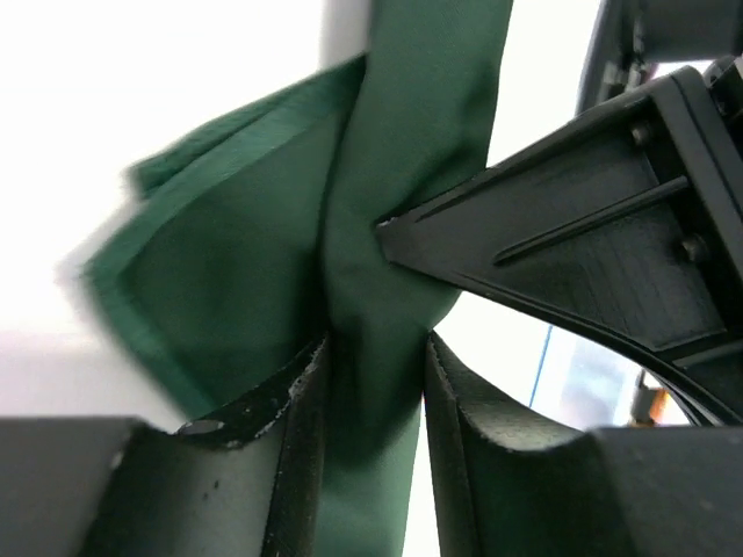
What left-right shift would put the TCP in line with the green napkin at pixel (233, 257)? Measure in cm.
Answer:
3.6 centimetres to the left
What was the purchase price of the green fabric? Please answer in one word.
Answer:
Unknown
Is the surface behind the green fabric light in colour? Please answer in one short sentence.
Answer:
Yes, the surface behind the fabric is light in colour.
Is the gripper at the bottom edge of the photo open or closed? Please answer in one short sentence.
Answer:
The gripper is closed on the fabric between its fingers.
